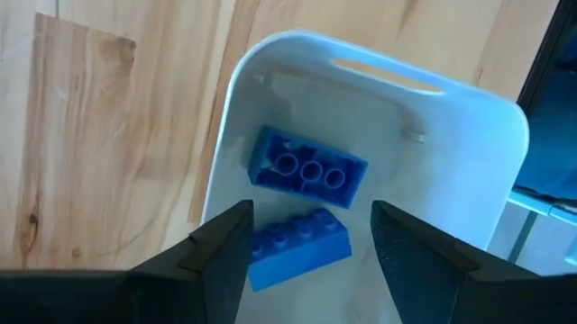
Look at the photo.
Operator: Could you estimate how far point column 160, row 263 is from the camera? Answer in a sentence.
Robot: The distance between the lens and point column 160, row 263 is 0.062 meters.
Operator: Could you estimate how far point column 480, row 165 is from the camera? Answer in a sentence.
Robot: The distance between the lens and point column 480, row 165 is 0.159 meters.
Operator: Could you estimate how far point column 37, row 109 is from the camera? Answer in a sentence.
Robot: The distance between the lens and point column 37, row 109 is 0.157 meters.
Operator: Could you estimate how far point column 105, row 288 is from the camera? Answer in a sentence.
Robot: The distance between the lens and point column 105, row 288 is 0.035 meters.
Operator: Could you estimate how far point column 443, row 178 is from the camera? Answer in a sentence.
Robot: The distance between the lens and point column 443, row 178 is 0.182 meters.
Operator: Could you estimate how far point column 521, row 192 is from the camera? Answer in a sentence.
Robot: The distance between the lens and point column 521, row 192 is 0.746 meters.
